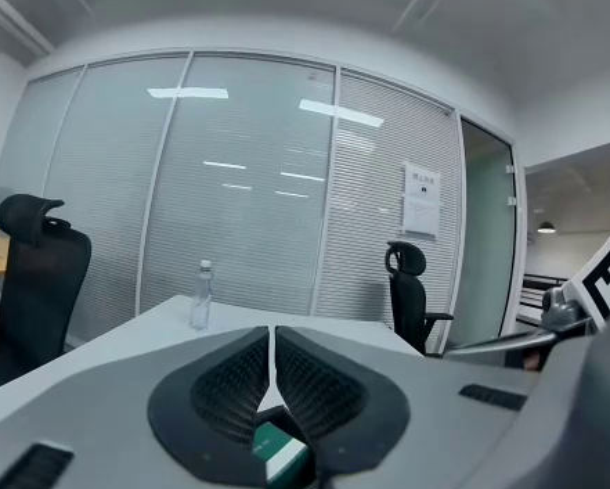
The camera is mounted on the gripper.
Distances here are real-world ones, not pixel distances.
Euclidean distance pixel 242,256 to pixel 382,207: 0.923 meters
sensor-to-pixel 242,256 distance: 1.159 meters
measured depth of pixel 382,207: 1.317 meters
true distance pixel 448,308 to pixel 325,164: 1.381 meters
